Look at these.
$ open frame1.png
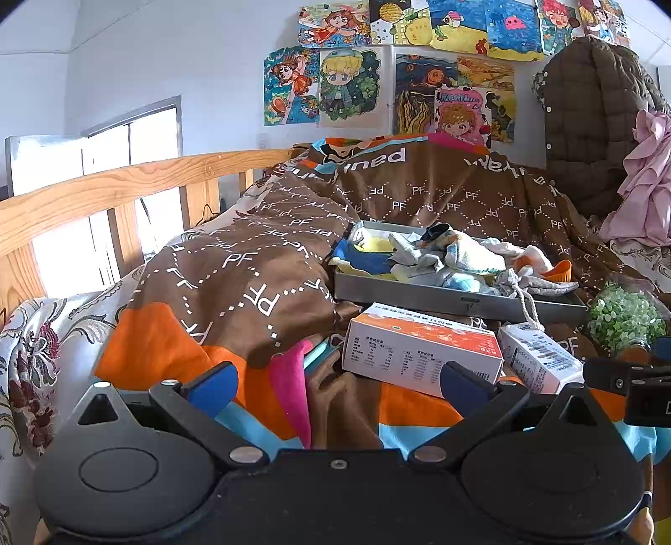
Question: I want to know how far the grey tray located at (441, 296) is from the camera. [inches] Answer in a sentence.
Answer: The camera sees the grey tray located at (441, 296) at a depth of 14.1 inches.

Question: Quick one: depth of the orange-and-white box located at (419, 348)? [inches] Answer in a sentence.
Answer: From the lens, the orange-and-white box located at (419, 348) is about 9.2 inches away.

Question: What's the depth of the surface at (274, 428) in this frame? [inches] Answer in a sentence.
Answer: The surface at (274, 428) appears at a camera distance of 7.4 inches.

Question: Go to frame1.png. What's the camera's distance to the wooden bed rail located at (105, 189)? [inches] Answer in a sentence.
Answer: From where the picture was taken, the wooden bed rail located at (105, 189) is about 12.7 inches away.

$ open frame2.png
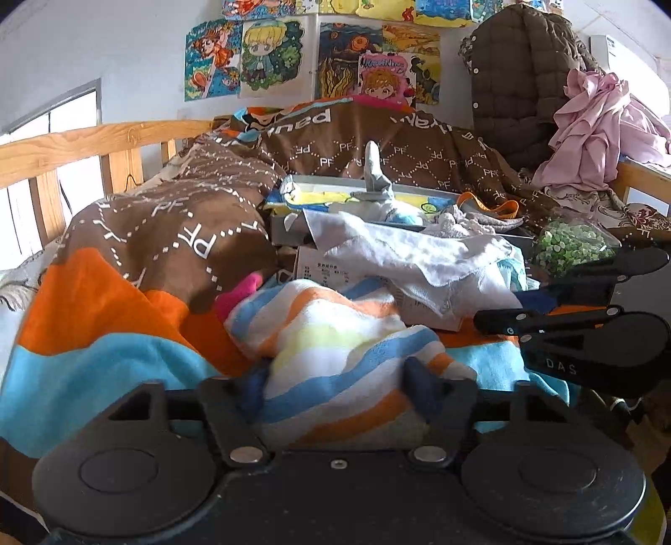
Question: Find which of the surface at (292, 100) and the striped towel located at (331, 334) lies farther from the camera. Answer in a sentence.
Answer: Comparing the surface at (292, 100) with the striped towel located at (331, 334), the object at greater depth is the surface at (292, 100).

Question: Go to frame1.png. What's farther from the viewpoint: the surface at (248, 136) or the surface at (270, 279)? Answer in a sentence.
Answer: Looking at the surface at (248, 136) and the surface at (270, 279), the one further back is the surface at (248, 136).

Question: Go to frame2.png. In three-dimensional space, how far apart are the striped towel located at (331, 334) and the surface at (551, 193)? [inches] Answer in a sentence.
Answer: In the real scene, the striped towel located at (331, 334) and the surface at (551, 193) are separated by 28.5 inches, point to point.

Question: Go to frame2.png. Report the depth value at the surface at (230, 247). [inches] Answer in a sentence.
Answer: The z-distance from the camera to the surface at (230, 247) is 10.1 inches.

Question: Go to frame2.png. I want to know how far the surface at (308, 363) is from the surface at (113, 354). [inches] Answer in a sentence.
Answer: As the crow flies, the surface at (308, 363) to the surface at (113, 354) is 3.7 inches.

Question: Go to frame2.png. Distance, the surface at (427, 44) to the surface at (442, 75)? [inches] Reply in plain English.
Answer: Straight-line distance, the surface at (427, 44) to the surface at (442, 75): 6.1 inches.

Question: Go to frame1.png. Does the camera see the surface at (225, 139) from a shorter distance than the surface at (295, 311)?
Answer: Nope

